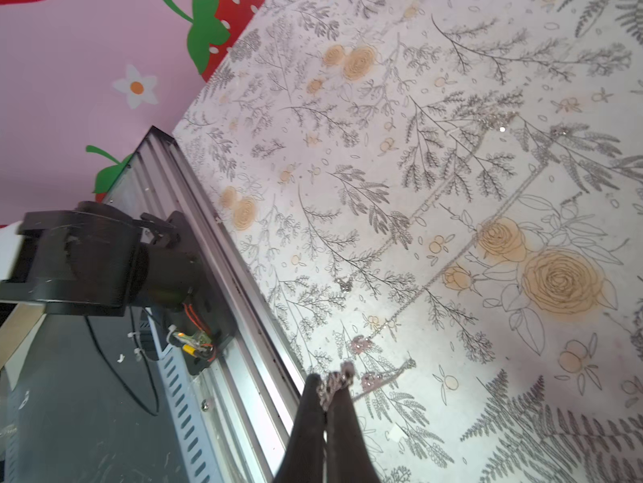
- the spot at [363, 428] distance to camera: 8.0 inches.
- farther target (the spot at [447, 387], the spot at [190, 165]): The spot at [190, 165].
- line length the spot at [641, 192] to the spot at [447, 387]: 6.3 inches.
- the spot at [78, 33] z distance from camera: 14.6 inches.
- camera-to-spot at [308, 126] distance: 12.1 inches.
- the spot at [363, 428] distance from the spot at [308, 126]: 10.9 inches.
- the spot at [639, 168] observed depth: 6.4 inches.
